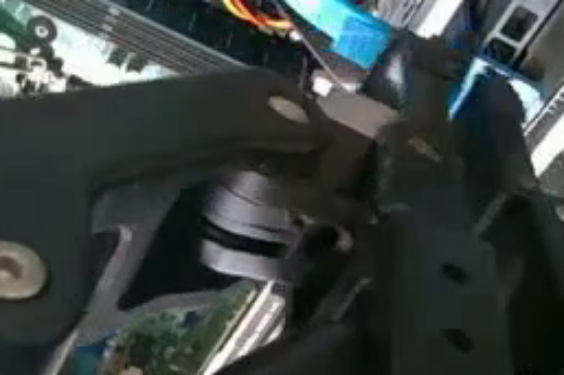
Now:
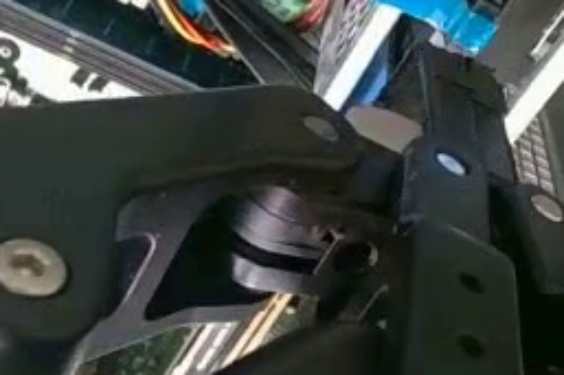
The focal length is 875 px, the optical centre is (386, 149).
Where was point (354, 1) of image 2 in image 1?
out of view
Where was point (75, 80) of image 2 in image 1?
[113, 60]
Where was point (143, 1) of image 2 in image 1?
out of view
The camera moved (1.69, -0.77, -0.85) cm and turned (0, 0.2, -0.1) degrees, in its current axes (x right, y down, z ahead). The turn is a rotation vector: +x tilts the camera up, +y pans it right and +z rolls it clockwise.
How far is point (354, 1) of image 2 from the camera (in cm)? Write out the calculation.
In image 1: out of view, so can't triangulate
Estimated depth: about 24.5 cm
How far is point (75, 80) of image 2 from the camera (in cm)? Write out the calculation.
In image 1: (113, 60)
Lens distortion: small
Without the rotation = (113, 60) rotated by (0, -0.2, 0.1) degrees = (110, 59)
Shift in x = 110 - 75 = 35 px
Pixels from centre = 110 - 386 = -276 px
Depth = (focal length * move right - pixels from centre * move ahead) / shift = (875 * 1.69 - (-276) * (-0.85)) / 35 = (1478.75 - 234.6) / 35 = 1244.15 / 35 = 35.5 cm
